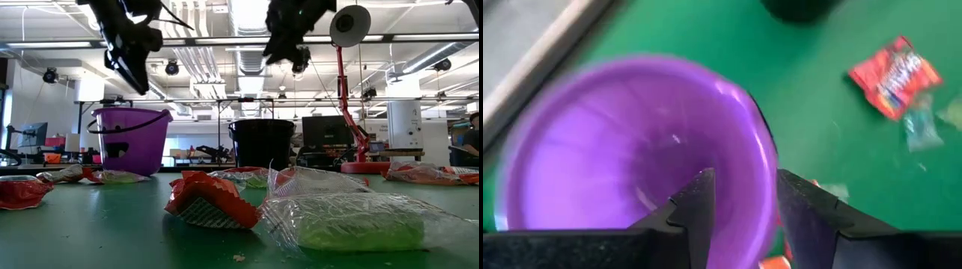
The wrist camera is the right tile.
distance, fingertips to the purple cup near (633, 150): 186 millimeters.
